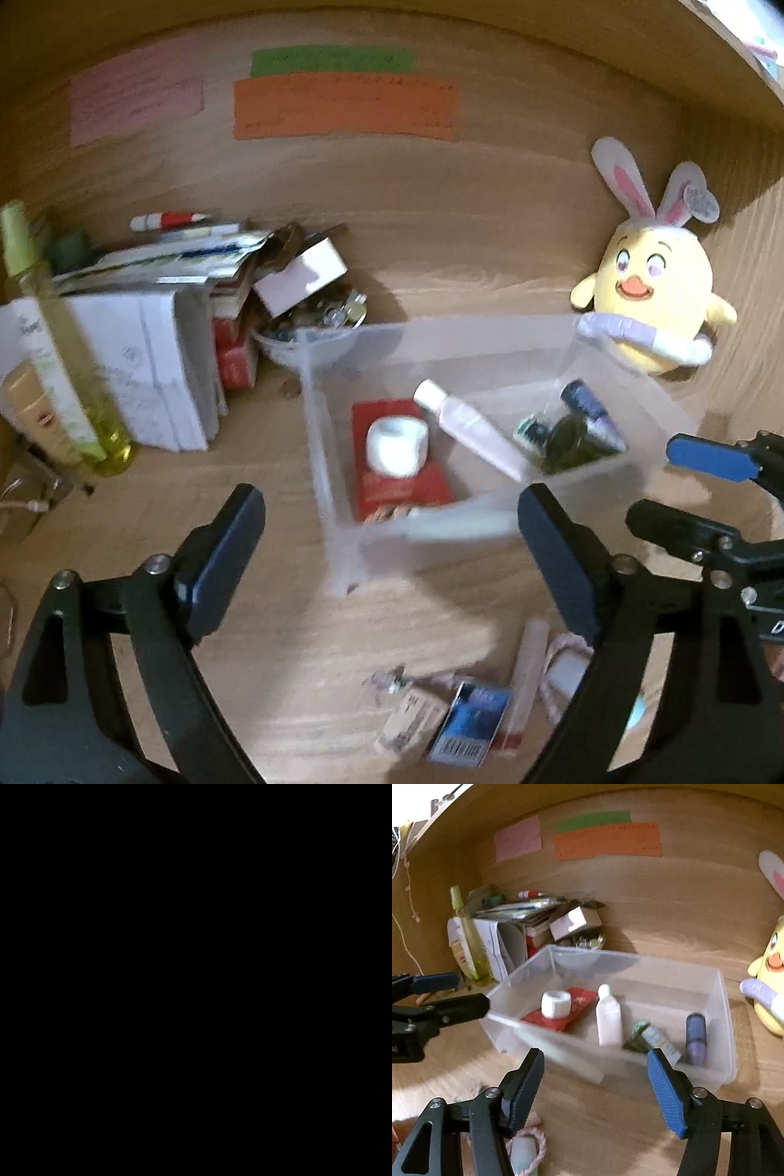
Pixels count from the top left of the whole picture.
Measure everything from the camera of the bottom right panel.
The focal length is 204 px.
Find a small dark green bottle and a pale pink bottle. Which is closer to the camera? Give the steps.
Small dark green bottle: pixel (647, 1039), depth: about 17.9 cm
Pale pink bottle: pixel (608, 1017), depth: about 25.8 cm
Comparison: 17.9 < 25.8
Answer: small dark green bottle
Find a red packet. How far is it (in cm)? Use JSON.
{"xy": [579, 1004], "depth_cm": 28.9}
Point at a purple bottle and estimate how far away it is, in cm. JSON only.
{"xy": [695, 1039], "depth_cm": 20.6}
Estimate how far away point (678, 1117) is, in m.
0.063
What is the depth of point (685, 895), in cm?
28.4
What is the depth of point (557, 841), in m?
0.307
